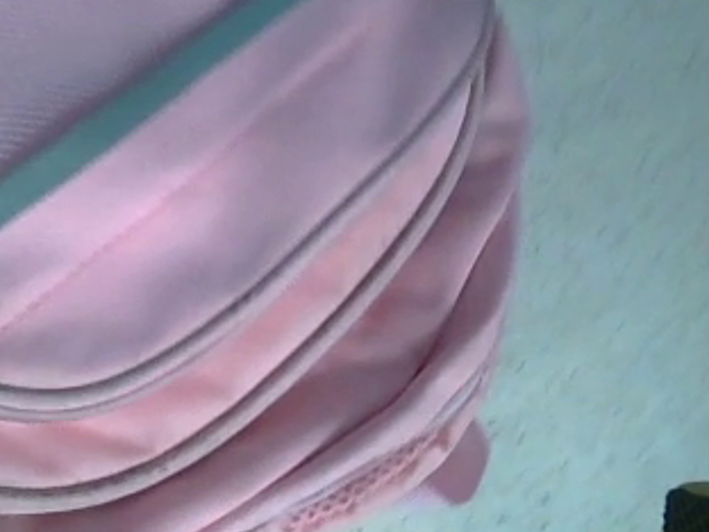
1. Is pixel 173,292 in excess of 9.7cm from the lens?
Yes
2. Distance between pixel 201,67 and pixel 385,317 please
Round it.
Straight line: 9cm.
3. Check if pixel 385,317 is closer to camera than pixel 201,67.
No
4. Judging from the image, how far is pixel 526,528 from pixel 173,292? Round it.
~23cm
